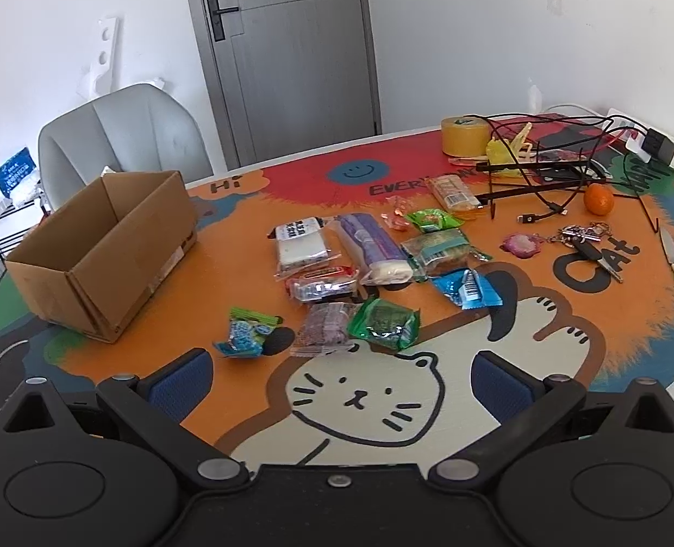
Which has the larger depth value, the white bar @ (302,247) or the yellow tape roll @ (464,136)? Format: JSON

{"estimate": "yellow tape roll"}

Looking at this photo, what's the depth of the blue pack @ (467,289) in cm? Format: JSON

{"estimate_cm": 34.4}

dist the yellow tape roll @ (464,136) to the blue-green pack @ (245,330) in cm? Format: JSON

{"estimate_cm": 46.1}

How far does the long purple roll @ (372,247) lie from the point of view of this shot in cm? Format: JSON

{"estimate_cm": 39.9}

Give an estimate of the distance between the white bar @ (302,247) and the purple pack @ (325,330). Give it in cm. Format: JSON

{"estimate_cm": 13.0}

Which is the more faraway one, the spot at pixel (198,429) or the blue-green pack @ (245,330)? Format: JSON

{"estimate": "blue-green pack @ (245,330)"}

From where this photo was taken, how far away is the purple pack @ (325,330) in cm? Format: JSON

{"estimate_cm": 33.4}

